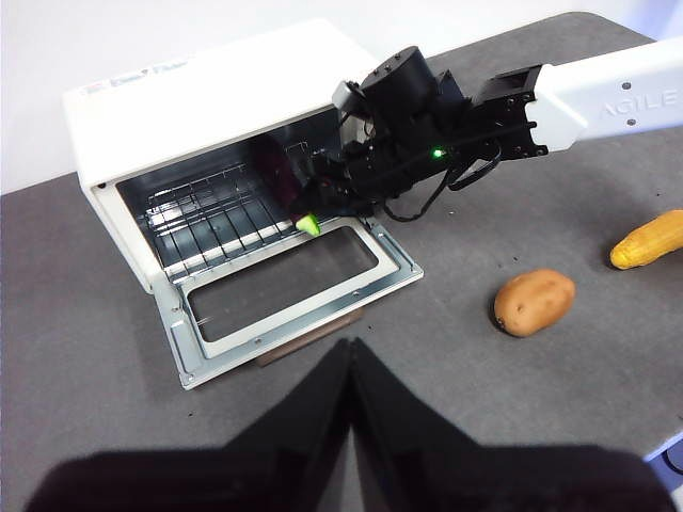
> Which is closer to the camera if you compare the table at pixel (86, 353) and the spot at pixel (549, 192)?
The table at pixel (86, 353).
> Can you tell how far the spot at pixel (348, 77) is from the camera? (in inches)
22.0 inches.
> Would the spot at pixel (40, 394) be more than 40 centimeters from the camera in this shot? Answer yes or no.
Yes.
